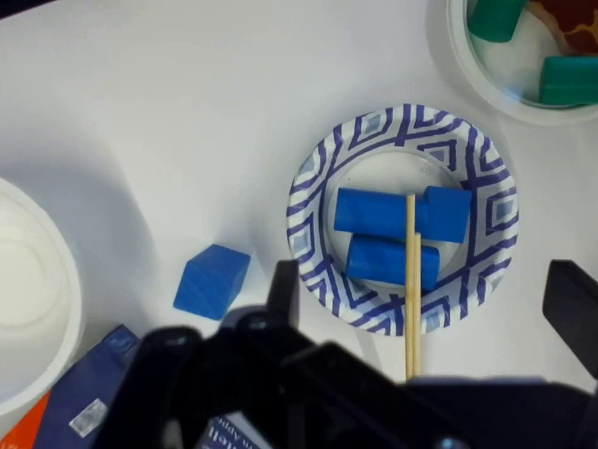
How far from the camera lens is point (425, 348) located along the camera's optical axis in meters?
0.335

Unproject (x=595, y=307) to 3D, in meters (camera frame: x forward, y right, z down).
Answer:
(0.123, 0.084, 0.024)

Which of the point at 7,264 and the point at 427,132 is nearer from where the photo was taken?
the point at 427,132

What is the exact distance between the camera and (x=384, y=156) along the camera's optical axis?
314 millimetres

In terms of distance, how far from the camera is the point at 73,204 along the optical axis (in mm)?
328

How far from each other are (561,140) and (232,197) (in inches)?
9.32

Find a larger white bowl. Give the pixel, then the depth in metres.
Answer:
[0,275], 0.331 metres

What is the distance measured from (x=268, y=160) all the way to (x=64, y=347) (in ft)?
0.552

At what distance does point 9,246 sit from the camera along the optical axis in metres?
0.328

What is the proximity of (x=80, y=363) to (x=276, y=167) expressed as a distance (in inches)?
6.92

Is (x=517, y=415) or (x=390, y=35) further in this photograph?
(x=390, y=35)

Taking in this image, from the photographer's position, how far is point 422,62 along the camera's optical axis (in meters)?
0.308

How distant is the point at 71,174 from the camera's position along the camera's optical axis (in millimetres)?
326

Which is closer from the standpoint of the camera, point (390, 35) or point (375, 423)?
point (375, 423)

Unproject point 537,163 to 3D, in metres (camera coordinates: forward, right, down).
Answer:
(0.314, 0.170, -0.044)

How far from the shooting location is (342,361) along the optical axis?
0.303 feet

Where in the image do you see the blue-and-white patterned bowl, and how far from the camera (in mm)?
(496, 208), 293 mm

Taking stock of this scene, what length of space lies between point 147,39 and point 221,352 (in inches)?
10.48

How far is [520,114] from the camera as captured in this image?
0.301 meters

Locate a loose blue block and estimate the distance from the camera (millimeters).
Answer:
(211, 280), 272 millimeters
